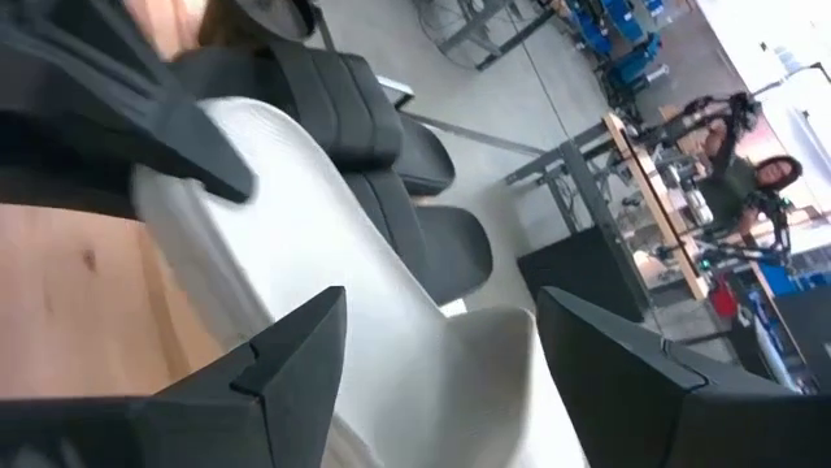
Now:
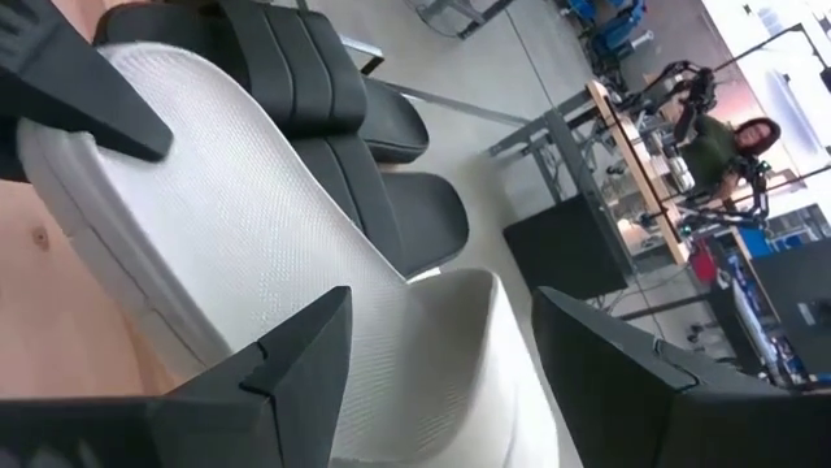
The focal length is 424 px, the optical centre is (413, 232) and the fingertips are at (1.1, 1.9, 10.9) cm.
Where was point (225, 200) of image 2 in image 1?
[296, 234]
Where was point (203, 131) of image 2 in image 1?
[279, 175]
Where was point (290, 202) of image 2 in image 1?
[346, 235]
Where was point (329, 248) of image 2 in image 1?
[379, 280]
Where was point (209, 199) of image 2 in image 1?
[284, 234]
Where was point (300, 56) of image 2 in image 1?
[343, 97]
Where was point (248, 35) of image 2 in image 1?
[297, 78]
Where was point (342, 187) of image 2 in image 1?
[379, 220]
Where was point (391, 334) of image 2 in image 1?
[431, 369]
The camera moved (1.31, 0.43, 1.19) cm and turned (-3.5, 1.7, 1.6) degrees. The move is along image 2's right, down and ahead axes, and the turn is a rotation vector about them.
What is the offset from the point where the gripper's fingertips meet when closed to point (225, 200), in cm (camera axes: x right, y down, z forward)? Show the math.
Same point in image 1: (296, 234)
Lens distortion: small
Without the rotation = (296, 234) rotated by (3.5, -1.7, -1.6) degrees = (282, 211)
Shift in x = 282 − 225 = 57 px
Pixels from centre = 282 − 413 = -131 px
Depth = (focal length × move right − pixels from centre × move ahead) ÷ shift = (424 × 1.31 − (-131) × 1.19) ÷ 57 = (555.44 − (-155.89)) ÷ 57 = 711.33 ÷ 57 = 12.5 cm
Right of the camera = (x − centre x) × depth ÷ focal length = (225 − 413) × 12.5 ÷ 424 = -5.5 cm
Down from the camera = (y − centre y) × depth ÷ focal length = (200 − 232) × 12.5 ÷ 424 = -0.9 cm
From the fingertips = (right, down, depth) − fingertips = (-5.5, -0.9, 12.5) − (1.1, 1.9, 10.9) = (-6.6, -2.8, 1.6) cm
Between the fingers? no
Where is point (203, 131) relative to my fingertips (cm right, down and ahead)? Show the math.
Same point in image 1: (279, 175)
Lens distortion: small
Without the rotation = (279, 175) rotated by (3.5, -1.7, -1.6) degrees = (262, 152)
Shift in x = 262 − 203 = 59 px
Pixels from centre = 262 − 413 = -151 px
Depth = (focal length × move right − pixels from centre × move ahead) ÷ shift = (424 × 1.31 − (-151) × 1.19) ÷ 59 = (555.44 − (-179.69)) ÷ 59 = 735.13 ÷ 59 = 12.5 cm
Right of the camera = (x − centre x) × depth ÷ focal length = (203 − 413) × 12.5 ÷ 424 = -6.2 cm
Down from the camera = (y − centre y) × depth ÷ focal length = (131 − 232) × 12.5 ÷ 424 = -3.0 cm
From the fingertips = (right, down, depth) − fingertips = (-6.2, -3.0, 12.5) − (1.1, 1.9, 10.9) = (-7.3, -4.9, 1.6) cm
Between the fingers? no
